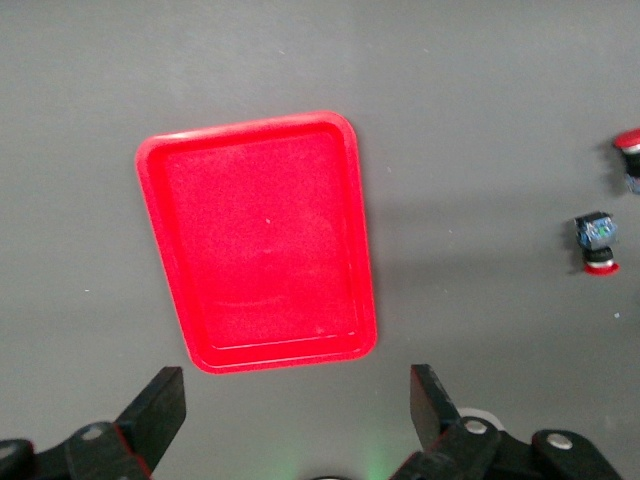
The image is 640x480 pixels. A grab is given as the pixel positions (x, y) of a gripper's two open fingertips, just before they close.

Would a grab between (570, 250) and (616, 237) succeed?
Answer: Yes

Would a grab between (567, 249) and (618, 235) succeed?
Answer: Yes

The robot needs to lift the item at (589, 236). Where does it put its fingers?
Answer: [[567, 252], [620, 232]]

